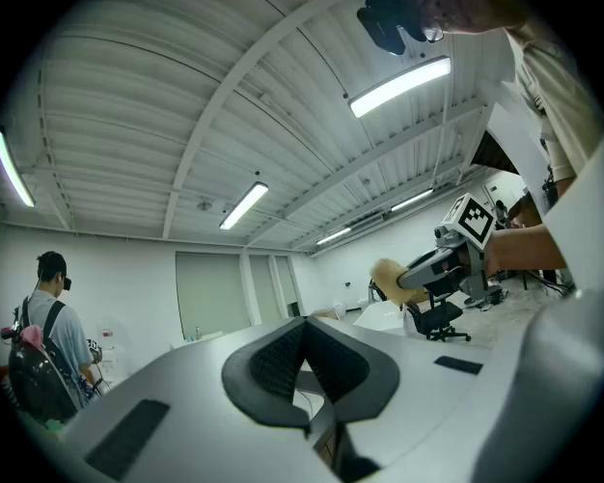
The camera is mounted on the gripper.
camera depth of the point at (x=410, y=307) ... 60 inches
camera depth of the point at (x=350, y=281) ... 205 inches
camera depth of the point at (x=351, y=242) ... 211 inches
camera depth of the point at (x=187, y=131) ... 40 inches
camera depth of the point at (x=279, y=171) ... 77 inches
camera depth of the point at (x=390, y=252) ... 180 inches
